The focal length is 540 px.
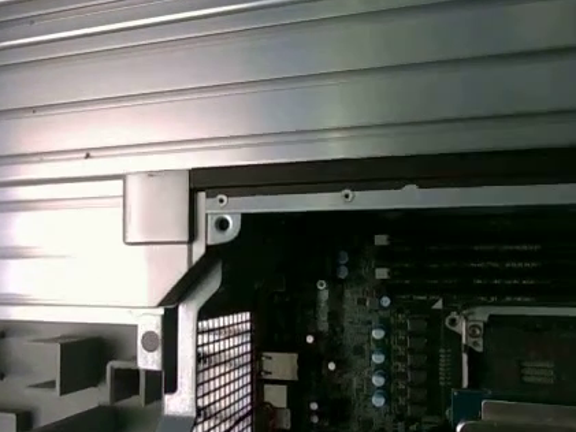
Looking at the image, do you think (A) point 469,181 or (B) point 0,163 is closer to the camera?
(A) point 469,181

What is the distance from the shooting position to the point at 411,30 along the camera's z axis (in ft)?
1.109

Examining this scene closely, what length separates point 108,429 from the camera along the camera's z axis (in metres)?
0.377

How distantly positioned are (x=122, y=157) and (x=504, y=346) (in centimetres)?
28.9

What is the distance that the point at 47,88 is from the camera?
43.4 cm

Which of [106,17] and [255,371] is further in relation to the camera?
[106,17]

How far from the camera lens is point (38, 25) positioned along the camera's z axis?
0.443m

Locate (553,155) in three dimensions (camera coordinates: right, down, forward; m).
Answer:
(0.083, -0.019, 0.167)

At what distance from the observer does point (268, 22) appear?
14.64 inches

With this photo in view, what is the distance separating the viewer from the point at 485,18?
0.324 metres

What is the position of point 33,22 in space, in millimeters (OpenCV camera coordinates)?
(-203, -154, 445)

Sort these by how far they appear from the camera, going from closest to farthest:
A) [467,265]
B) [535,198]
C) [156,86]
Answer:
[535,198] → [467,265] → [156,86]

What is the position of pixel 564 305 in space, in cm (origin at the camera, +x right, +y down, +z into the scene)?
(14.8, 4.8, 28.3)

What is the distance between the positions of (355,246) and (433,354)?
77mm

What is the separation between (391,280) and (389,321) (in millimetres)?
24

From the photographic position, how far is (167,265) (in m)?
0.212

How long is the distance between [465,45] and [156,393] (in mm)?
291

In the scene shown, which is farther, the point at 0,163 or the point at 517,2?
the point at 0,163

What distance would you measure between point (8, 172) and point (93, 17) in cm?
14.1

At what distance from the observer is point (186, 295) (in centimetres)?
22.1

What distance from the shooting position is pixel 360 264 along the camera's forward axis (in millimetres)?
324

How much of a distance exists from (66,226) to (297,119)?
0.197m

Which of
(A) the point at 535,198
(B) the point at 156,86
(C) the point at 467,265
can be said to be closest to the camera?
(A) the point at 535,198
